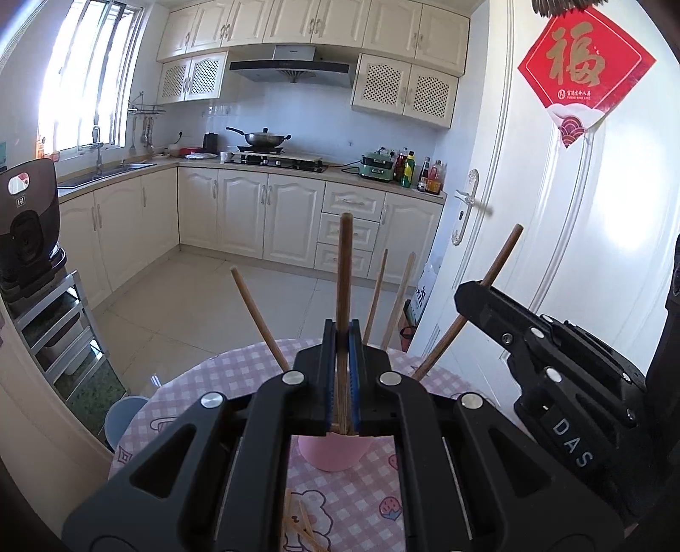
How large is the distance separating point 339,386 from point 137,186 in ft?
6.05

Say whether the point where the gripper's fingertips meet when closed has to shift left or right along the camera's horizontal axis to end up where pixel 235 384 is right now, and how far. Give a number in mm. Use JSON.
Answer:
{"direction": "left", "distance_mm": 148}

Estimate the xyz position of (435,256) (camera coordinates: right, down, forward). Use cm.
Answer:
(50.4, -2.8, 136.1)

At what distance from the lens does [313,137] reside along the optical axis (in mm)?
2028

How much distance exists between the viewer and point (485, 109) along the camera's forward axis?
621mm

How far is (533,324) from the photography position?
90 mm

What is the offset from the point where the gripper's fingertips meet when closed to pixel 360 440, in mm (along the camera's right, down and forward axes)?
(16, 119, 57)

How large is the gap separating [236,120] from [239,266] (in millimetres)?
1313

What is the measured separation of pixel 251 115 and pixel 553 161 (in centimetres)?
227.0

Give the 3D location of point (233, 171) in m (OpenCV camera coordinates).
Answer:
(-0.776, -0.643, 1.677)

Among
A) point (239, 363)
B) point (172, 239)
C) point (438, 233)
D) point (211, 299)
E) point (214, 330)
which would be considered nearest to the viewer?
point (239, 363)

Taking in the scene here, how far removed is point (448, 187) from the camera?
1647mm

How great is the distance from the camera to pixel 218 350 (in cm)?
118.3

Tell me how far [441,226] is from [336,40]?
152.3cm

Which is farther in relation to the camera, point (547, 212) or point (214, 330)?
point (214, 330)

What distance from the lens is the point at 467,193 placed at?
72.4 centimetres

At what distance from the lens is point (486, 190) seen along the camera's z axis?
0.65 m

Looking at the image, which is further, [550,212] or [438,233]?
[438,233]

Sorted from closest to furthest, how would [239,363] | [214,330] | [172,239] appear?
[239,363] → [214,330] → [172,239]

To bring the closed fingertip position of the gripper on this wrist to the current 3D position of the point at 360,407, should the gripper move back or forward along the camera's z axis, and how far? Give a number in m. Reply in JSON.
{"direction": "back", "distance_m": 0.063}

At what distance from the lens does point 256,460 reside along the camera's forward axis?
4.4cm

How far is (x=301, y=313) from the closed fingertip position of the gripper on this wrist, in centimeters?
149.8

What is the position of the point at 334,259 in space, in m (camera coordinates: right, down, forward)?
(-0.060, -0.019, 1.920)

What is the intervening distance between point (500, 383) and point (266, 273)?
1.73 m

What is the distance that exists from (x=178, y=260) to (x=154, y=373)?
1148mm

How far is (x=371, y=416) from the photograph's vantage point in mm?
64

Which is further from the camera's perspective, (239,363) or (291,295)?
(291,295)
